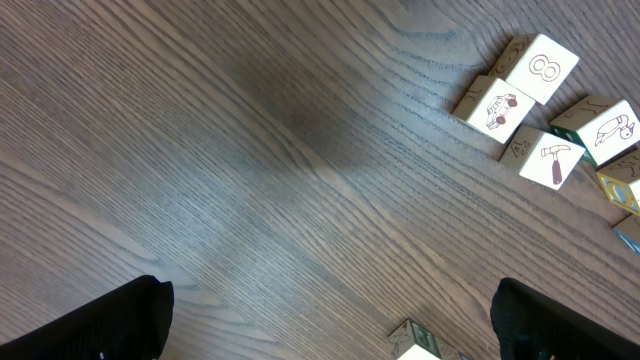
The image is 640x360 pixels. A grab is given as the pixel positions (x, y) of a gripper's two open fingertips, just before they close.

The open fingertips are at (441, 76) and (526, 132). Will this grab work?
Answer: No

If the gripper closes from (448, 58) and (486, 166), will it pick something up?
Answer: No

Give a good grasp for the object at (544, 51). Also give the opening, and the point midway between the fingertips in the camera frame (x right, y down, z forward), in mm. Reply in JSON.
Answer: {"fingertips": [[454, 139], [555, 31]], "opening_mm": 87, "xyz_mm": [119, -61, 213]}

